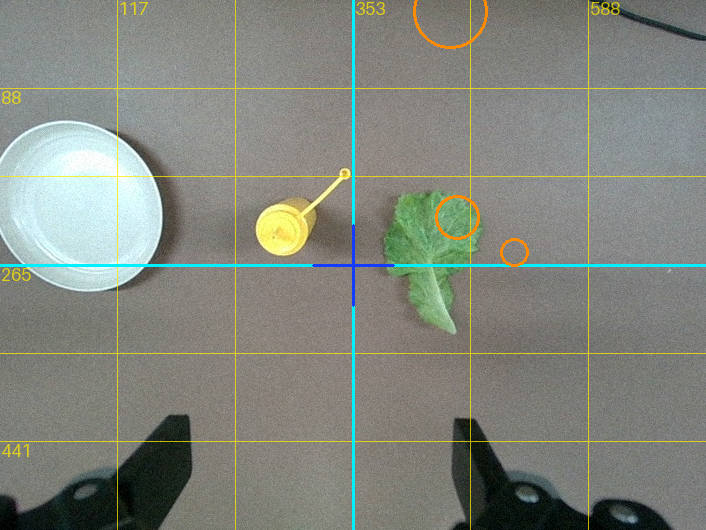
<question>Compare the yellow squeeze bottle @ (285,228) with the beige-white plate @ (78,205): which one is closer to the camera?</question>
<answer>The yellow squeeze bottle</answer>
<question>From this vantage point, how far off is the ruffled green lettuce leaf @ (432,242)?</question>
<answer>Roughly 53.4 cm</answer>
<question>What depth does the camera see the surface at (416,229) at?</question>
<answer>Roughly 52.9 cm</answer>
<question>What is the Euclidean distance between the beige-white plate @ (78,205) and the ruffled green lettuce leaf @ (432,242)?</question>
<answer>Roughly 42.7 cm</answer>
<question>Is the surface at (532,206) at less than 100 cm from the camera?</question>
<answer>Yes</answer>
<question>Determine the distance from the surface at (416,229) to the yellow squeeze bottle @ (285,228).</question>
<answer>Roughly 18.8 cm</answer>
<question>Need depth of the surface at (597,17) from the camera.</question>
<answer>Roughly 50.2 cm</answer>
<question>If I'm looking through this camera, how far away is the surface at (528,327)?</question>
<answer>Roughly 57.9 cm</answer>
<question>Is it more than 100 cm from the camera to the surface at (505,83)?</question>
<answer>No</answer>
